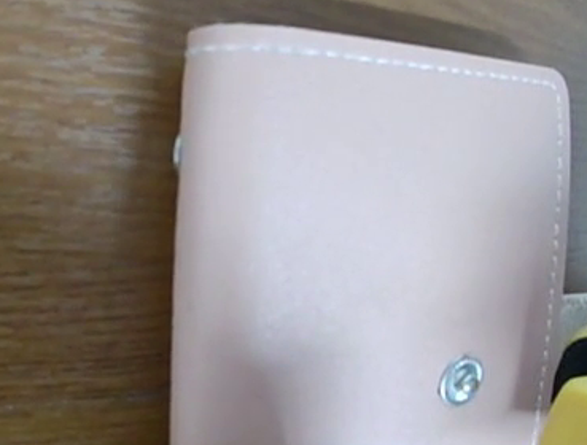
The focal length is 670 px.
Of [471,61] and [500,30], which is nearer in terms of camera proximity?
[471,61]

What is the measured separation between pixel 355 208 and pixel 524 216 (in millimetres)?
33

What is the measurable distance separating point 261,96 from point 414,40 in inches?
1.57

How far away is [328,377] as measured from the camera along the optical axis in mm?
90

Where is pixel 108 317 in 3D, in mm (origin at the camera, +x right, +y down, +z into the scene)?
(-25, 13, 90)

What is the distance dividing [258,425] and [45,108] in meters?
0.050

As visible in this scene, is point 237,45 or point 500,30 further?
point 500,30

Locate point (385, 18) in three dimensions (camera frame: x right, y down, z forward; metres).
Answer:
(0.016, -0.034, 0.108)

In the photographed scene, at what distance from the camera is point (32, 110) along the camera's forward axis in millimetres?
83

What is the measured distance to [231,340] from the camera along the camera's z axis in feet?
0.274

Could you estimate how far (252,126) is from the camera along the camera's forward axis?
0.083 meters

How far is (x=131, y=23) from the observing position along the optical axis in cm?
8.8

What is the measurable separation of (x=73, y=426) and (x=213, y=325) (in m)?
0.027

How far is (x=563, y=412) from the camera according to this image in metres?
0.096

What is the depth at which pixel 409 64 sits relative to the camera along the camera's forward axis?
9.3cm

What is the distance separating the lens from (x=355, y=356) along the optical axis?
92 millimetres

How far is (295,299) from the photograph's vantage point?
8.7 centimetres

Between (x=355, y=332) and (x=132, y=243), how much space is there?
1.30 inches

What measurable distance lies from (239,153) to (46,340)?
0.120ft

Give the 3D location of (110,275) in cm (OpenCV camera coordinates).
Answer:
(-2.5, 0.7, 8.9)
